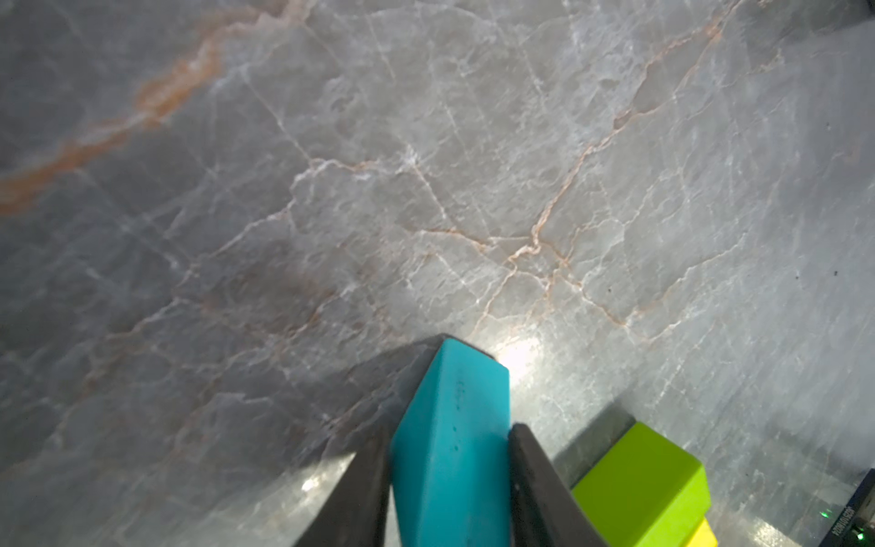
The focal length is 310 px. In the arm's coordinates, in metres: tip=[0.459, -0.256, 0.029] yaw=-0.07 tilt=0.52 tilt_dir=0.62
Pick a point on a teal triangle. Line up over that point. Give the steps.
Teal triangle: at (450, 465)
Where the gripper would land: (441, 443)
Gap right in the picture: about -0.004 m
Gap up in the picture: about 0.007 m (as if seen from straight overhead; perspective puts the point's pixel below the landing spot)
Picture right, in the arm's axes = (cos(yaw), sin(yaw)) = (cos(-0.07), sin(-0.07)) = (0.998, -0.070)
Picture up, in the arm's axes = (-sin(yaw), cos(yaw)) = (0.070, 0.998)
Move = gap right * picture right + gap up * picture up = -0.004 * (0.998, -0.070) + 0.007 * (0.070, 0.998) = (-0.004, 0.007) m
Target = tip + move = (0.459, -0.256) + (-0.004, 0.007) = (0.455, -0.249) m
Length of the move = sqrt((-0.004)^2 + 0.007^2) = 0.008 m
Lined up already (within 0.02 m)? 0.008 < 0.02, so yes
